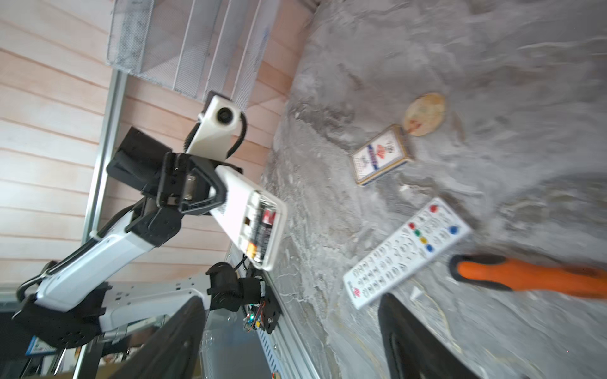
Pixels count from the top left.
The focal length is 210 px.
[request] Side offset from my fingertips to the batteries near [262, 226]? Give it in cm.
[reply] For the batteries near [262, 226]: 1.9 centimetres to the left.
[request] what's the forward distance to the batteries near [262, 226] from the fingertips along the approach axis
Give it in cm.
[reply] 7.1 centimetres along the approach axis.
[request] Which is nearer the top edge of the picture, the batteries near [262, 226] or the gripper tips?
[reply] The batteries near [262, 226] is nearer the top of the picture than the gripper tips.
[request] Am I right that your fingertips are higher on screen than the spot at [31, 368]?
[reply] Yes.
